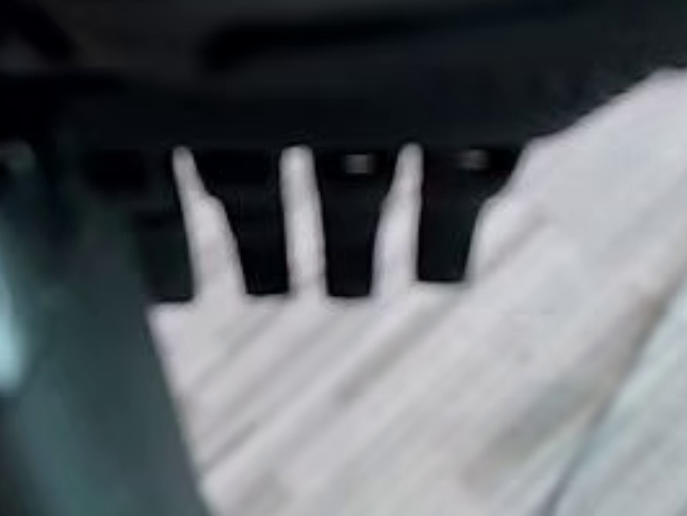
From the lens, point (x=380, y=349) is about 28.4 inches away.
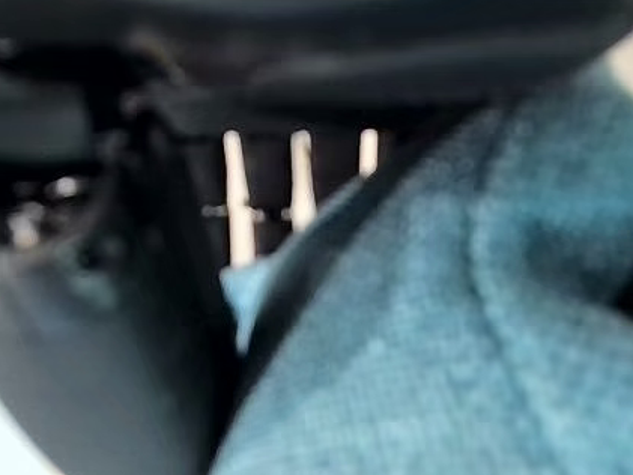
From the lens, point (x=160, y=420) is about 3.3 inches away.
